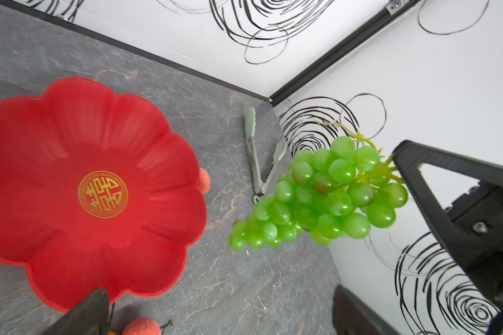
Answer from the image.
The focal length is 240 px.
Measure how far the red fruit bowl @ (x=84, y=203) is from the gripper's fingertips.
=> 0.252 m
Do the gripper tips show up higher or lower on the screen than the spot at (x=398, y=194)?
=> lower
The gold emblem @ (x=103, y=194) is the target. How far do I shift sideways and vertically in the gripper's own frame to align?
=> 0.150 m left; 0.087 m down
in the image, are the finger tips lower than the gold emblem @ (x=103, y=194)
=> yes
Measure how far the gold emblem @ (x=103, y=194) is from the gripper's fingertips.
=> 0.259 m
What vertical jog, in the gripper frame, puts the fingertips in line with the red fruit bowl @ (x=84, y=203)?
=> 0.085 m down
